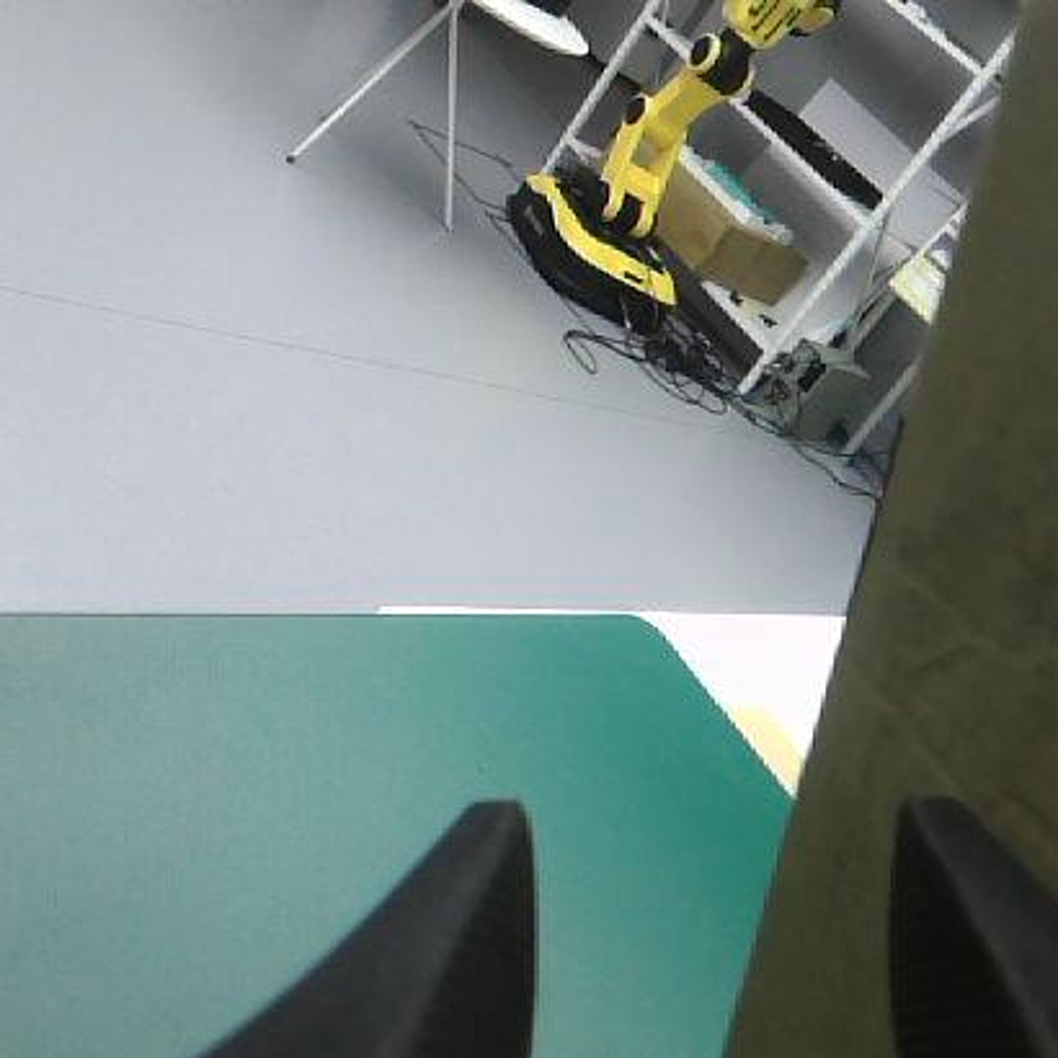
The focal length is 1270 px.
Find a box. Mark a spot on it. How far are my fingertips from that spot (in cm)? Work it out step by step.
Where the fingertips would meet: pixel (729, 891), depth: about 12.0 cm
Box: pixel (708, 225), depth: about 455.5 cm
Ahead = object depth - fingertip depth = 455.5 - 12.0 = 443.5 cm
Right of the fingertips: about -1.8 cm
Down from the fingertips: about -121.4 cm
Distance = sqrt(ahead^2 + right^2 + down^2) = sqrt(443.5^2 + (-1.8)^2 + (-121.4)^2) = 459.8 cm
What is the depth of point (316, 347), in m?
2.928
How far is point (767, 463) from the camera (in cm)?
421.4
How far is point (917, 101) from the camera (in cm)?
457.2
